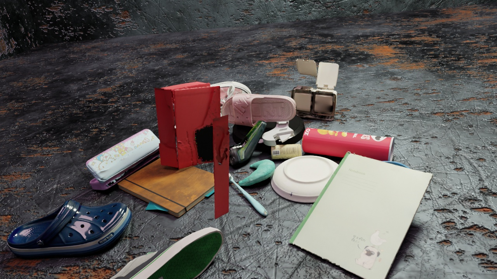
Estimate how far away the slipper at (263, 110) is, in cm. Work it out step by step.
Opposite edges: (221, 110), (296, 110)
Real size across the line of sight: about 21.9 cm
Apparent size = 296 - 221 = 75 px
Focal length: about 360 px
Depth = focal length * real size / apparent size = 360 * 21.9 / 75 = 105.1 cm
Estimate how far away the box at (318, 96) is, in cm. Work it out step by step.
Opposite edges: (313, 59), (313, 118)
Real size across the line of sight: about 18.8 cm
Apparent size = 118 - 59 = 59 px
Depth = focal length * real size / apparent size = 360 * 18.8 / 59 = 114.7 cm
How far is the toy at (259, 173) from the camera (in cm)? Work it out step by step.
Opposite edges: (238, 182), (275, 167)
Real size across the line of sight: about 9.9 cm
Apparent size = sqrt((275 - 238)^2 + (182 - 167)^2) = 40 px
Depth = focal length * real size / apparent size = 360 * 9.9 / 40 = 89.1 cm
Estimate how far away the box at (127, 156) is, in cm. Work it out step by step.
Opposite edges: (90, 181), (159, 142)
Real size across the line of sight: about 21.6 cm
Apparent size = sqrt((159 - 90)^2 + (181 - 142)^2) = 79 px
Depth = focal length * real size / apparent size = 360 * 21.6 / 79 = 98.4 cm
